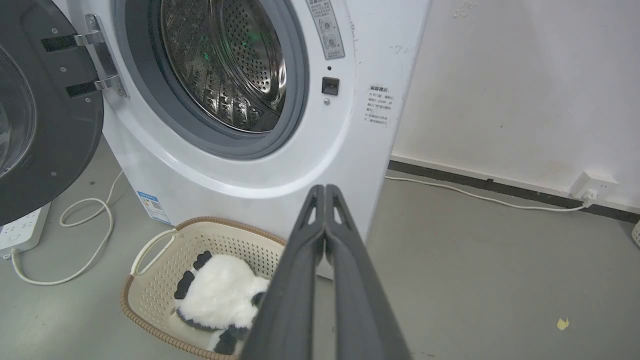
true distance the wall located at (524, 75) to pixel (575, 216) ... 21.1 inches
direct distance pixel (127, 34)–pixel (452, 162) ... 37.2 inches
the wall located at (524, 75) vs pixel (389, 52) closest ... Pixel (389, 52)
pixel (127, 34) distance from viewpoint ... 15.0 inches
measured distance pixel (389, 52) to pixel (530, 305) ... 27.8 inches
